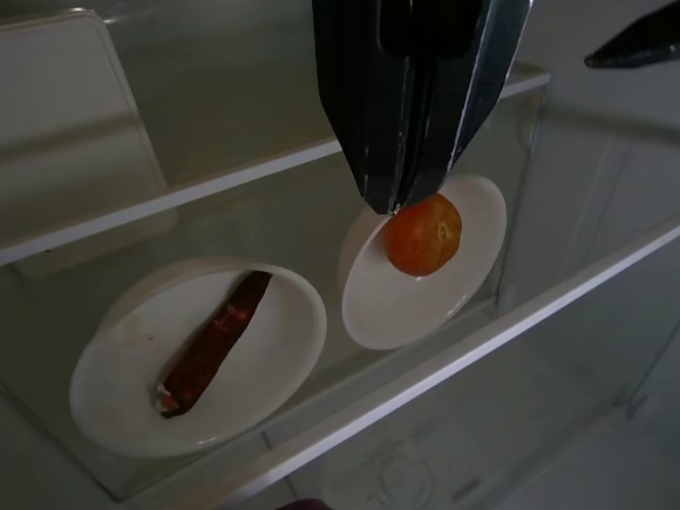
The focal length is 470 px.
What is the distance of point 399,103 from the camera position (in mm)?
71

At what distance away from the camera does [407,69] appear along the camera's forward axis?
0.221ft

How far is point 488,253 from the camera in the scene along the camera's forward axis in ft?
1.196

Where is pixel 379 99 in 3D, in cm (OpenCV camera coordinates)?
(0.6, -2.3, 7.0)

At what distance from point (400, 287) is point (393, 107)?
29.6cm

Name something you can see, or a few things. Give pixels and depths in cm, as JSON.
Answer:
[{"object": "dark sausage", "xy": [211, 339], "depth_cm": 30.8}]

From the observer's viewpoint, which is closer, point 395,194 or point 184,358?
point 395,194

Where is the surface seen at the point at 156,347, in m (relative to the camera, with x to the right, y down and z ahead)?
(-0.119, 0.060, 0.303)

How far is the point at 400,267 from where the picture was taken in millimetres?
328

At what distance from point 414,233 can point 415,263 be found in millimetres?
23

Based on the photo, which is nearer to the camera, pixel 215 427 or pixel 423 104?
pixel 423 104

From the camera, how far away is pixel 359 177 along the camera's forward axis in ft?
0.286

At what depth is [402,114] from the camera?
0.073 m

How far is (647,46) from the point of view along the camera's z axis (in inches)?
7.65

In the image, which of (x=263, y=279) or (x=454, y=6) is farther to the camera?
(x=263, y=279)

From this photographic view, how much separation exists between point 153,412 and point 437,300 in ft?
0.740

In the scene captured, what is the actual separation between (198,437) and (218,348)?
0.070m

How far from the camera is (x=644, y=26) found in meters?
0.202
